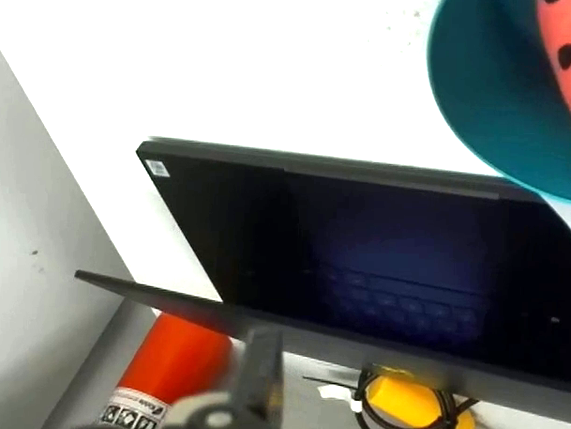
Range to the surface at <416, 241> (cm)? Close to 40.8cm.
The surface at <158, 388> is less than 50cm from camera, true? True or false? False
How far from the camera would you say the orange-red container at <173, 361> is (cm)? I'd estimate 63.7cm.
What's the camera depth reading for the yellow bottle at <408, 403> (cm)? The depth is 55.3cm.
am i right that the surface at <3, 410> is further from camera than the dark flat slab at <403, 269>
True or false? True
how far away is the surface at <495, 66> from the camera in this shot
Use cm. I'd estimate 25.5cm.
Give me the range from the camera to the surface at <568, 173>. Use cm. The camera is 24.6cm from the surface at <568, 173>.
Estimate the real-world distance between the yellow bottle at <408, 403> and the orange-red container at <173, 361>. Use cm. Around 22.2cm, point to point.
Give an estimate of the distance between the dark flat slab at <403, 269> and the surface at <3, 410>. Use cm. Close to 41.7cm.
